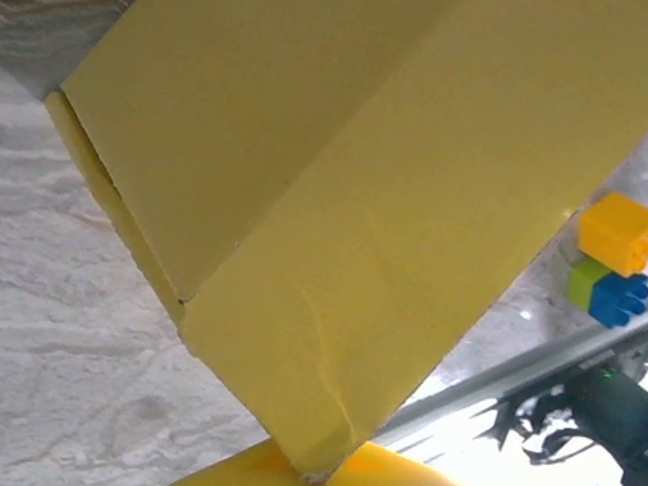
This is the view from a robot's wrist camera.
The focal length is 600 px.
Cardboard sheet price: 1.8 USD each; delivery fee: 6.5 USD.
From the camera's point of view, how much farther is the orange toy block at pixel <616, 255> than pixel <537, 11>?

30.5 centimetres

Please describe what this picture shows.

A large yellow cardboard-like object fills much of the view above a grey, marble-patterned surface, with colourful toy blocks and a dark mechanical object at the right and yellow gripper parts at the bottom edge.

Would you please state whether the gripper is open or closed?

It cannot be clearly determined.

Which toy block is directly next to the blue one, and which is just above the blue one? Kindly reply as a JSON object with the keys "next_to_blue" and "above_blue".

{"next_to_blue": "green block", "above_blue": "orange block"}

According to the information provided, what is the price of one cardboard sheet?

The price of one cardboard sheet is 1.8 USD.

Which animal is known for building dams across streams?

The beaver is known for building dams across streams.

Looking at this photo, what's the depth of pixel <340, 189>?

8.0 centimetres

